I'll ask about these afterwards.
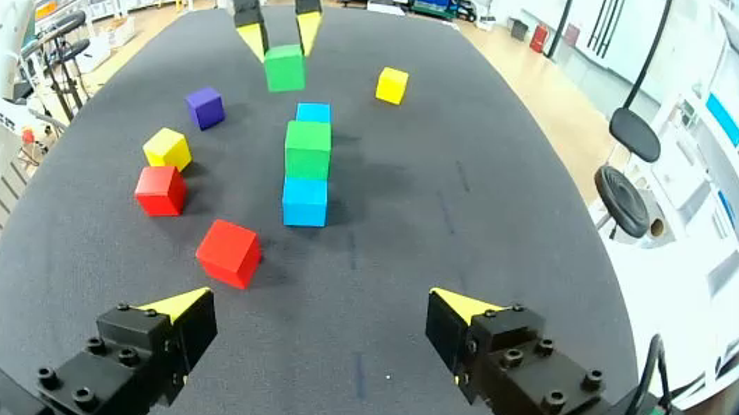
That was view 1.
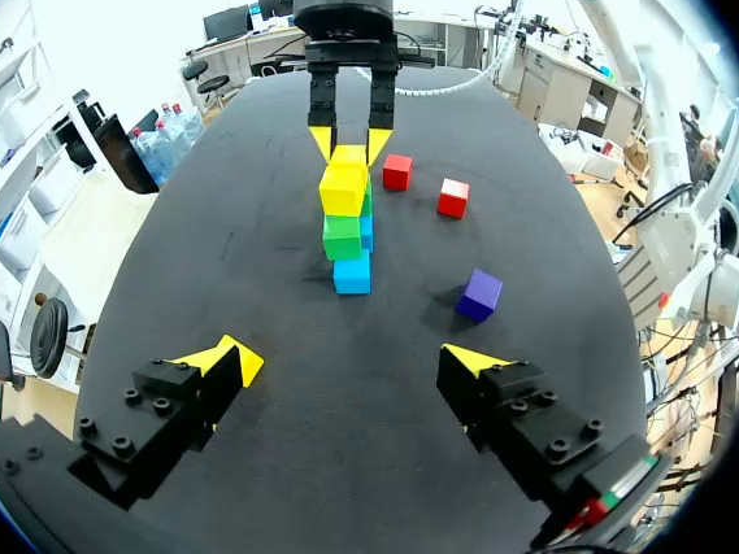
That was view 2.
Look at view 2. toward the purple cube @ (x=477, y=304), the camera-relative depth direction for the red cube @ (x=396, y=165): closer
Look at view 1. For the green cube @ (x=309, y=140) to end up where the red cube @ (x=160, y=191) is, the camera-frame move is 4.4 inches left, 1.3 inches down and 0.0 inches back.
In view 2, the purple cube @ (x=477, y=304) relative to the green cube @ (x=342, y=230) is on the right.
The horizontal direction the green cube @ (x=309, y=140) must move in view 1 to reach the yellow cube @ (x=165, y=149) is left.
